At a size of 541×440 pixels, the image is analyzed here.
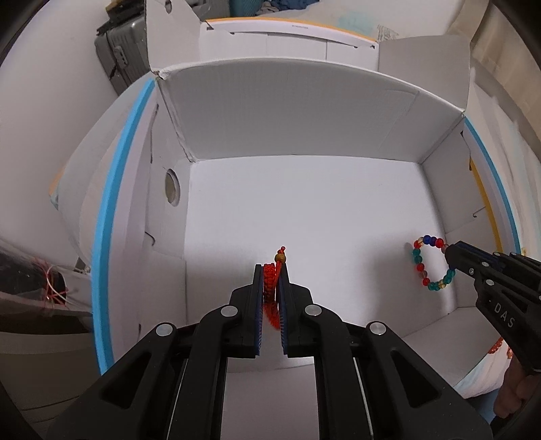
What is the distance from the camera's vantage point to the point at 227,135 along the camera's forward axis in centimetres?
19.1

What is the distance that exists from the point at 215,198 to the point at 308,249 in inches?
4.16

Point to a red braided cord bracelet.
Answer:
[269, 288]

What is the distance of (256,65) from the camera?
122 millimetres

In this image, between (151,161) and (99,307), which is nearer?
(99,307)

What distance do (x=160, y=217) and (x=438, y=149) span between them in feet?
1.112

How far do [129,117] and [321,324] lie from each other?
0.147 meters

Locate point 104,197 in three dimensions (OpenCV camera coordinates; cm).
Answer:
(-7.9, -1.2, 7.7)

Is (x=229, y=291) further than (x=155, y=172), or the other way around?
(x=229, y=291)

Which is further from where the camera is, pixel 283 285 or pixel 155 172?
pixel 155 172

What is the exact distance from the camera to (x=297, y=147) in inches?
8.59

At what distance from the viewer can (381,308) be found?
0.178m

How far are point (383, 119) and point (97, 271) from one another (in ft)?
0.854

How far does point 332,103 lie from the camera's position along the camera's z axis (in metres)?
0.161

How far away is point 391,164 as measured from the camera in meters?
0.240

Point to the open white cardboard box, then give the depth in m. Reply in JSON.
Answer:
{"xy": [304, 112], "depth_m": 0.171}

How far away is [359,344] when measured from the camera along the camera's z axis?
2.35 inches

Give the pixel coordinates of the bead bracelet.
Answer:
(422, 267)

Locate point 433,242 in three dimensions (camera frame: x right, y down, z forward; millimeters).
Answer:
(168, 20, 162)

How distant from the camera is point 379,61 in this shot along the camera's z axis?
28.0 centimetres
